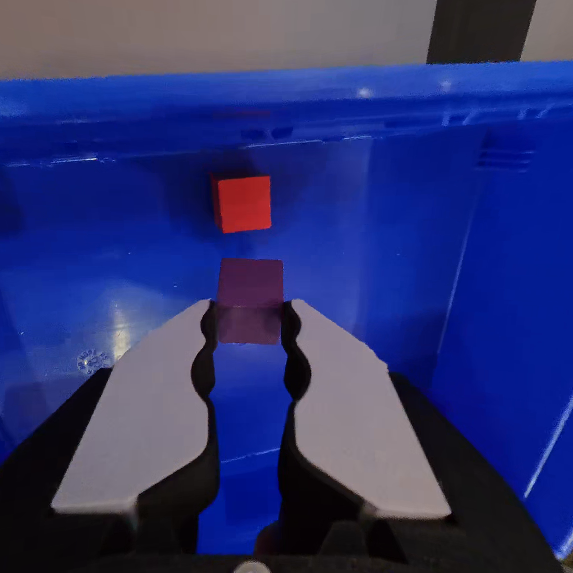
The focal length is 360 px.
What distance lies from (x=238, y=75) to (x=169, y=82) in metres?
0.01

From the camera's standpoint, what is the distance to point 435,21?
17.2 centimetres

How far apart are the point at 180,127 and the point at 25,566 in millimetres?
77

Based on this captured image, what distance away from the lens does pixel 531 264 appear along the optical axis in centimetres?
18.7

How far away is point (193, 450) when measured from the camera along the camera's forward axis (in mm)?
66

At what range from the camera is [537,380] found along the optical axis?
18.8 cm

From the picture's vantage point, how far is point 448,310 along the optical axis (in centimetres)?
23.7

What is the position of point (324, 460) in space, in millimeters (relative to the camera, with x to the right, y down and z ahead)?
(7, 34, 67)

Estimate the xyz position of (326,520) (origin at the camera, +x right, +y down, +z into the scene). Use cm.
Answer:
(0.7, 4.5, 6.5)

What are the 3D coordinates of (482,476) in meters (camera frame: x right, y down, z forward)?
(0.036, 0.036, 0.068)

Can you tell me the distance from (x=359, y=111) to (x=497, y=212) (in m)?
0.15

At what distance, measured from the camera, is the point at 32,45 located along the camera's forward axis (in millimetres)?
127

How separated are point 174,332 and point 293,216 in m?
0.10

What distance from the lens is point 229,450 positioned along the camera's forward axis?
222 mm

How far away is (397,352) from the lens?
0.24 m

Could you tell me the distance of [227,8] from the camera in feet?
0.47

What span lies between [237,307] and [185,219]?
0.06 meters
